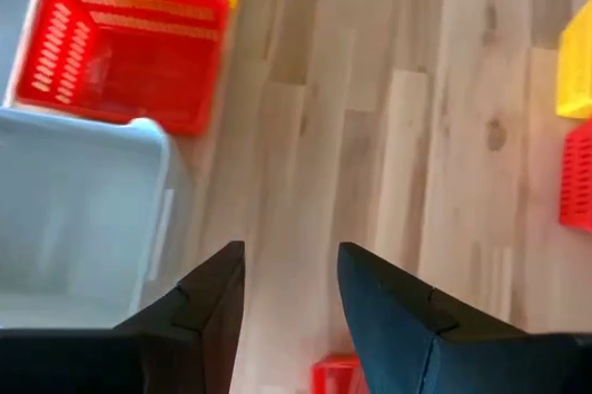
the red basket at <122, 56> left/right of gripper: left
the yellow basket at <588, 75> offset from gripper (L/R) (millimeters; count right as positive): 270
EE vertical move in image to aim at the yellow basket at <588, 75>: up
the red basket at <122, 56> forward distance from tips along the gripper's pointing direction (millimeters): 284
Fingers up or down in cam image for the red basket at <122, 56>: up
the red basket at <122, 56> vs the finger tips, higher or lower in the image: higher
